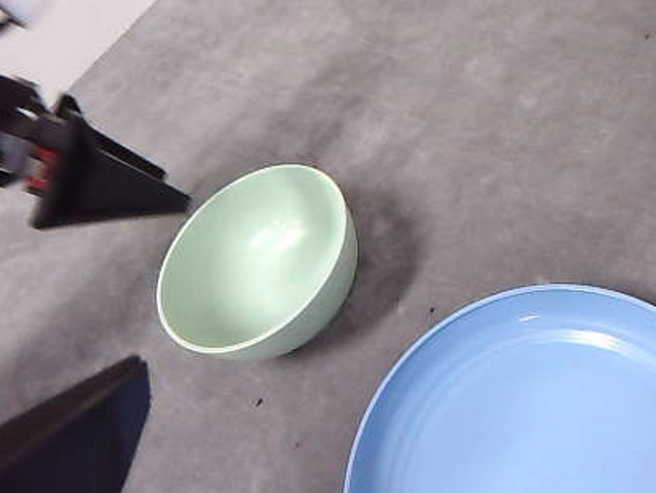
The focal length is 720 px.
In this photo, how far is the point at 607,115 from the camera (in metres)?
0.451

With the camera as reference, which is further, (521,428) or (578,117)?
(578,117)

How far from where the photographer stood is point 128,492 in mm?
476

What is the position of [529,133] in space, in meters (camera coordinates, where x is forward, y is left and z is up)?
(0.475, -0.136, 0.077)

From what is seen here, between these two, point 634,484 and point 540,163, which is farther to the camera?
point 540,163

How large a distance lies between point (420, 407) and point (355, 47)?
35.3 centimetres

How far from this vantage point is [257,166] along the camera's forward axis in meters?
0.597

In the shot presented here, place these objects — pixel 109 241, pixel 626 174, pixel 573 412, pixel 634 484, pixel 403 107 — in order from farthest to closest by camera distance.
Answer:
1. pixel 109 241
2. pixel 403 107
3. pixel 626 174
4. pixel 573 412
5. pixel 634 484

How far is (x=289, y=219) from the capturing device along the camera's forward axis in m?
0.520

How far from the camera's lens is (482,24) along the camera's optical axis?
22.06 inches

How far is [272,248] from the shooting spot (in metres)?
0.526

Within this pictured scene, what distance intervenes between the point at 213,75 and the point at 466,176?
32.6cm

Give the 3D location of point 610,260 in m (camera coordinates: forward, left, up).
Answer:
(0.396, -0.160, -0.009)

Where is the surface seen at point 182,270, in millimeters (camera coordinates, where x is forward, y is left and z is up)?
(505, 97, -16)

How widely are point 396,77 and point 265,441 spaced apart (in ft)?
0.980

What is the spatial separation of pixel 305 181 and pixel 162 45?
1.223 feet

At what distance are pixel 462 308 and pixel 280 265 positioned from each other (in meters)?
0.148

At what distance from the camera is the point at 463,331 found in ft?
1.288

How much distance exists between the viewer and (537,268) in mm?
416

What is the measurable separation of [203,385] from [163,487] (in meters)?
0.065

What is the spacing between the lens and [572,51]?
497 millimetres

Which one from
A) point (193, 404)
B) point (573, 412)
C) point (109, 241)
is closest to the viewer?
point (573, 412)

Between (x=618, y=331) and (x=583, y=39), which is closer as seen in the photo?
(x=618, y=331)
